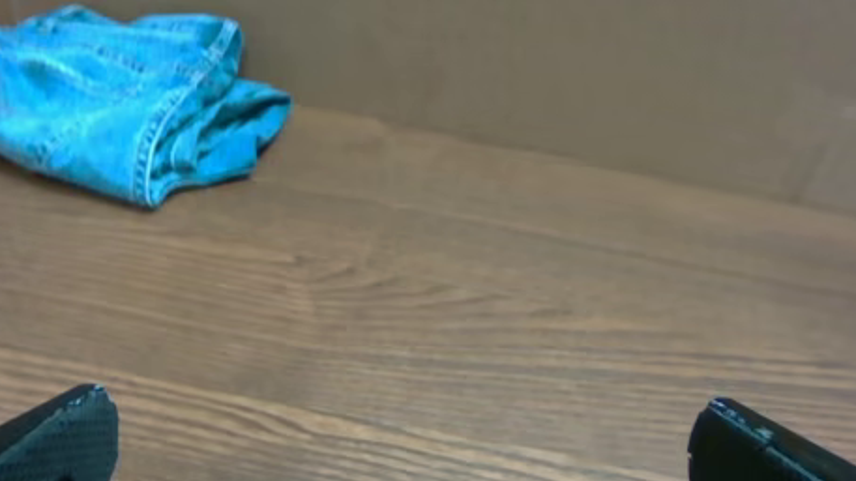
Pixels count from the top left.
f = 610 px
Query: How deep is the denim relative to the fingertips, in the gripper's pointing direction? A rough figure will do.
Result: 14 inches
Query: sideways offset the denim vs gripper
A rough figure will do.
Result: 9 inches left
